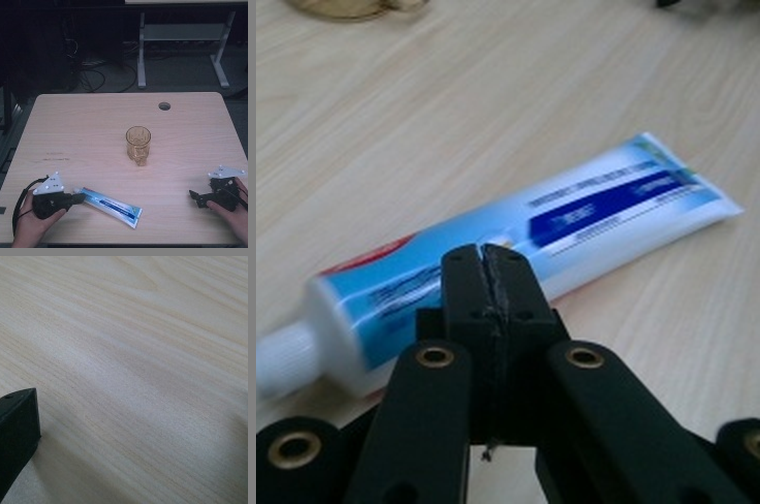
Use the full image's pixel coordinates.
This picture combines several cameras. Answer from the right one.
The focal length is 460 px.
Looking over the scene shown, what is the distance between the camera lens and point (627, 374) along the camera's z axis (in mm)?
70

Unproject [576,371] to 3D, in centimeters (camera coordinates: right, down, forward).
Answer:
(1.0, 1.8, 7.0)

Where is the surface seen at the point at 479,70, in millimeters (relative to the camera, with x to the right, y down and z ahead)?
(-16, -100, 250)

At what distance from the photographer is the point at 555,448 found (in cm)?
7.3

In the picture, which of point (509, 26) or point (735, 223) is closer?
point (735, 223)

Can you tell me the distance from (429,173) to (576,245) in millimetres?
74

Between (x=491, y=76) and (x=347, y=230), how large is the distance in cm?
12.9

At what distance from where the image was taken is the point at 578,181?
7.17 inches

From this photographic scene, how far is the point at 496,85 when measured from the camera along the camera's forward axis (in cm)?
24.5

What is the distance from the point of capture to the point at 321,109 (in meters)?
0.20

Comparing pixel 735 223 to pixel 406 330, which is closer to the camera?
pixel 406 330

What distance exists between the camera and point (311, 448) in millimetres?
54

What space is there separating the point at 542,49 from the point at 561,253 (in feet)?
0.55

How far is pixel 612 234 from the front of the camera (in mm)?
175

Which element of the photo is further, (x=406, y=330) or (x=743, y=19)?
(x=743, y=19)

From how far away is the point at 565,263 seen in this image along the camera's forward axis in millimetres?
161

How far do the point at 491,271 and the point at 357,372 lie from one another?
0.05 metres

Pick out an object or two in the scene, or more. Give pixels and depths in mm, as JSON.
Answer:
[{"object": "white-and-blue toothpaste tube", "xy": [506, 223], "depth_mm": 157}]
